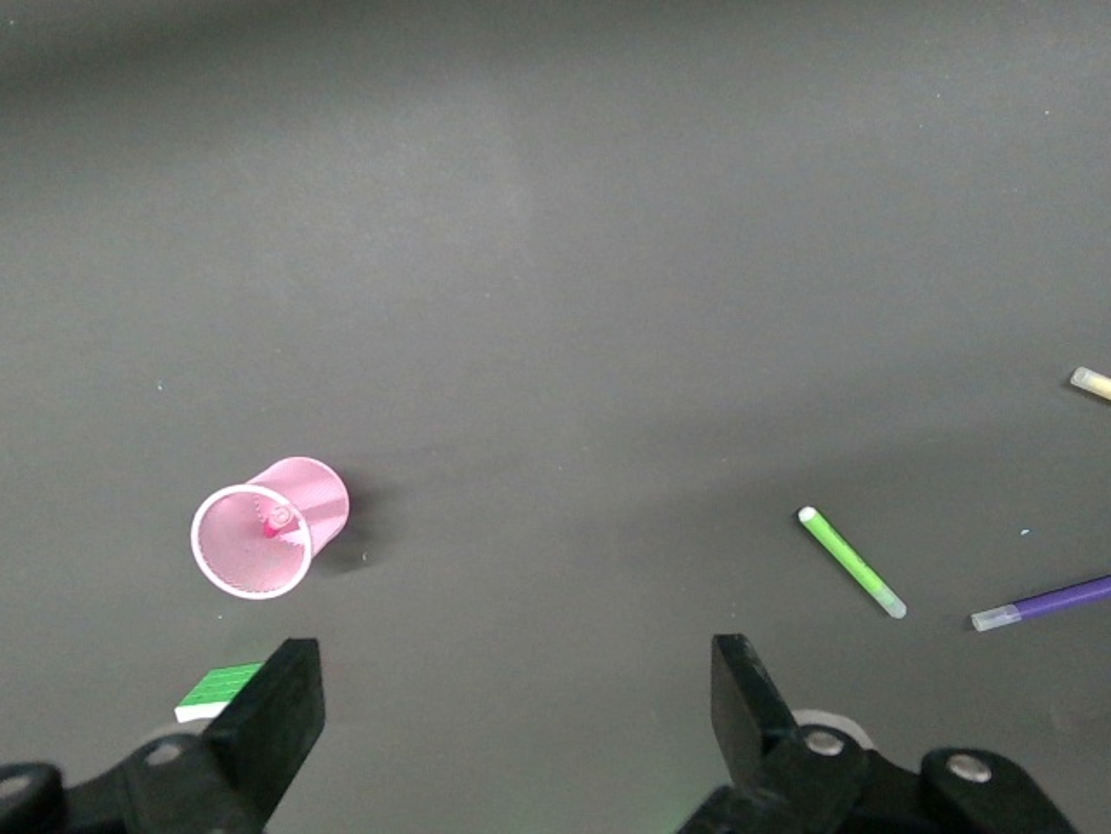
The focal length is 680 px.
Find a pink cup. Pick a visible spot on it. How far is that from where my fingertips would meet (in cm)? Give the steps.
Where the fingertips would meet: at (518, 678), depth: about 16.4 cm
Pink cup: at (261, 530), depth: about 56.9 cm
Ahead = object depth - fingertip depth = 56.9 - 16.4 = 40.5 cm
Right of the fingertips: about -24.4 cm
Down from the fingertips: about 2.8 cm
Distance = sqrt(ahead^2 + right^2 + down^2) = sqrt(40.5^2 + (-24.4)^2 + 2.8^2) = 47.4 cm
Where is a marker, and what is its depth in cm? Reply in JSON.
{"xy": [811, 520], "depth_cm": 56.9}
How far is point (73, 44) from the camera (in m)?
0.51
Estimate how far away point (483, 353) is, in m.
0.56
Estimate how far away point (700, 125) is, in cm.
51.4
